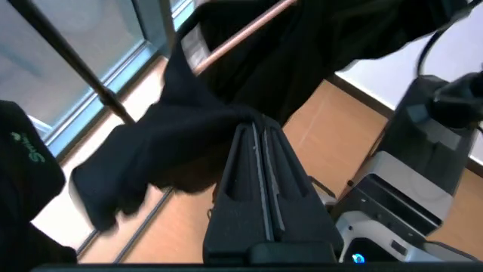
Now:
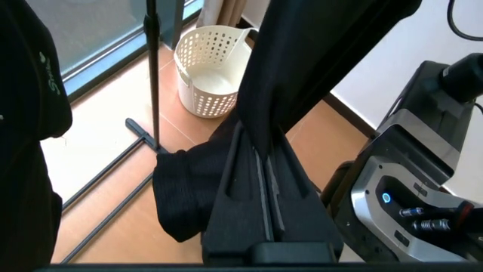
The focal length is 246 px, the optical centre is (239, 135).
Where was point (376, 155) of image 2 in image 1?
[349, 210]
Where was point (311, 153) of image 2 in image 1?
[326, 147]
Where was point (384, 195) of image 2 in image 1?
[357, 256]
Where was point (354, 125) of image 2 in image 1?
[374, 109]
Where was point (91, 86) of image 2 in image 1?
[101, 114]
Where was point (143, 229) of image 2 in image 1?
[165, 243]
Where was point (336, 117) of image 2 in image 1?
[353, 103]
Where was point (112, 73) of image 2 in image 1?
[118, 98]
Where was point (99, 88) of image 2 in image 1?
[109, 115]
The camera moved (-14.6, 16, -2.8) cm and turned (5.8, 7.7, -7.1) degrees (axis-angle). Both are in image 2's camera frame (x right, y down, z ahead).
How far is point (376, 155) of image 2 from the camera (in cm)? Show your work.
Match in image 1: (349, 210)
Lens distortion: small
Without the rotation = (349, 210) rotated by (-5.8, -7.7, 7.1) degrees = (303, 245)
Parallax in y = 245 − 155 = 90 px
Pixels from centre = 245 − 135 = 110 px
Depth = (focal length × move down − pixels from centre × move ahead) ÷ parallax = (246 × 16 − 110 × (-2.8)) ÷ 90 = (3936 − (-308)) ÷ 90 = 4244 ÷ 90 = 47.2 cm
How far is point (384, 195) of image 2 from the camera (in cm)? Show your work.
Match in image 1: (357, 256)
Lens distortion: small
Without the rotation = (357, 256) rotated by (-5.8, -7.7, 7.1) degrees = (307, 294)
Parallax in y = 294 − 195 = 99 px
Pixels from centre = 294 − 135 = 159 px
Depth = (focal length × move down − pixels from centre × move ahead) ÷ parallax = (246 × 16 − 159 × (-2.8)) ÷ 99 = (3936 − (-445.2)) ÷ 99 = 4381.2 ÷ 99 = 44.3 cm
